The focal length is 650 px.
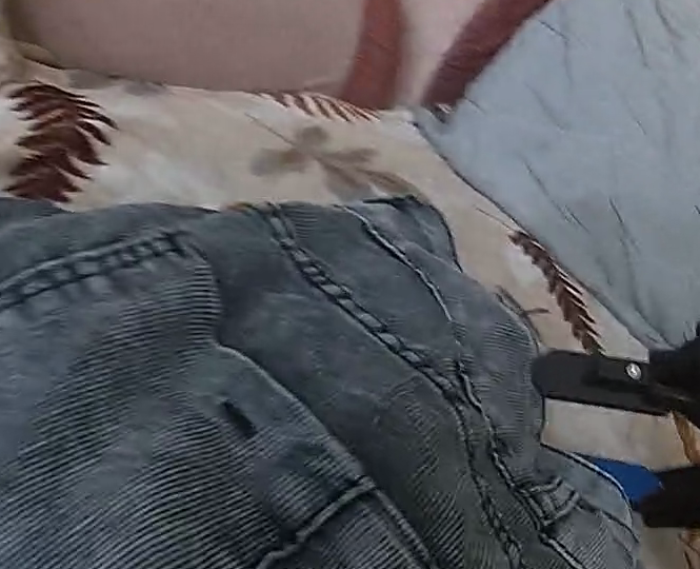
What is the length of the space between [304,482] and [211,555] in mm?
28

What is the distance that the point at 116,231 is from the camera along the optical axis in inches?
5.71

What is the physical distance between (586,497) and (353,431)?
0.368 ft

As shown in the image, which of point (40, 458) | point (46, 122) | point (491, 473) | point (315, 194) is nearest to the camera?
point (40, 458)

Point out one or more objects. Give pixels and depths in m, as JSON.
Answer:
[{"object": "pants", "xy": [223, 543], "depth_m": 0.107}]

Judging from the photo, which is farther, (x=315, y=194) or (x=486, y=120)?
(x=486, y=120)

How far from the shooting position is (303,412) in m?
0.140

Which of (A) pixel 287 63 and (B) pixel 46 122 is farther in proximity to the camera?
(A) pixel 287 63

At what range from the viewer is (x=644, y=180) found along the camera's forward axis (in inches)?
21.95

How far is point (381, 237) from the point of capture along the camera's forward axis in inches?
8.62

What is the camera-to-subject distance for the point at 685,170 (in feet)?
1.782

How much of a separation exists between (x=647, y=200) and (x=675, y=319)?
10.6 centimetres

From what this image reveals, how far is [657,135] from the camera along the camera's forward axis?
559mm

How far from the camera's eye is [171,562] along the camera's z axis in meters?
0.096

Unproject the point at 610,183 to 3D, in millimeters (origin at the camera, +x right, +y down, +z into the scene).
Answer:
(247, -102, 571)

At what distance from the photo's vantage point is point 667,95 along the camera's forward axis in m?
0.560

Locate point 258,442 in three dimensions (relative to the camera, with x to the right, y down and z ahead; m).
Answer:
(-0.019, 0.033, 0.131)

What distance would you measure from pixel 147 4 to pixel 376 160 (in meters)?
0.218
